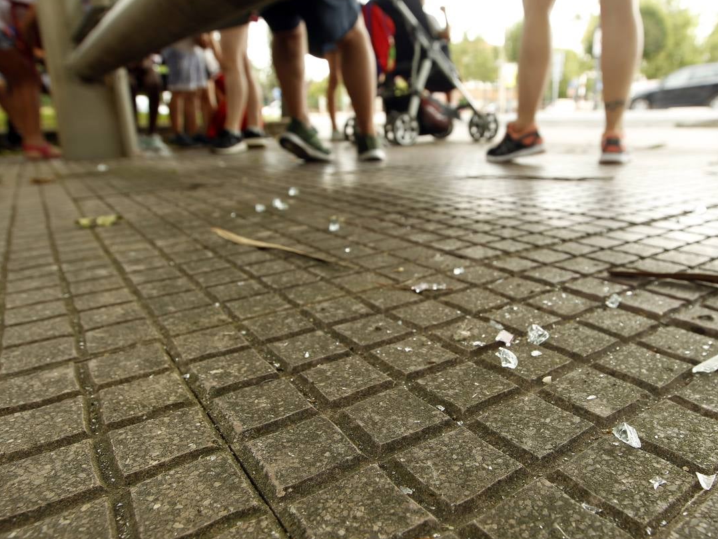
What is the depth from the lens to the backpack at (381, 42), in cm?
188.8
